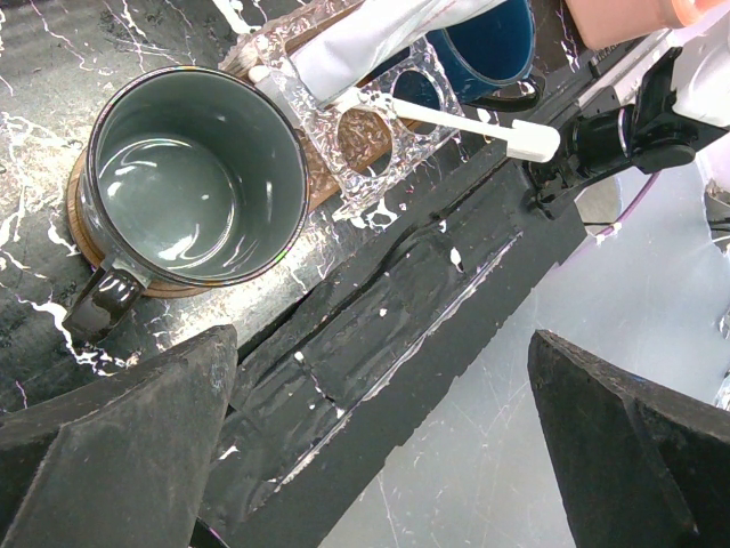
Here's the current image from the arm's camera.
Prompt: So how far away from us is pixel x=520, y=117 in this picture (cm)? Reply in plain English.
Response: Pixel x=520, y=117 has a depth from the camera of 48.8cm.

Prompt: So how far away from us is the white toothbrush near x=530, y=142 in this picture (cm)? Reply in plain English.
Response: The white toothbrush near x=530, y=142 has a depth from the camera of 27.0cm.

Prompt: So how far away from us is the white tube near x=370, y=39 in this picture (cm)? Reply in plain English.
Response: The white tube near x=370, y=39 has a depth from the camera of 20.1cm.

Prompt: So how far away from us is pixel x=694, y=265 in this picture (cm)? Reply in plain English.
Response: Pixel x=694, y=265 has a depth from the camera of 68.6cm.

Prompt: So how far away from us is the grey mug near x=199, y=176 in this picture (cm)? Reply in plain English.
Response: The grey mug near x=199, y=176 has a depth from the camera of 27.7cm.

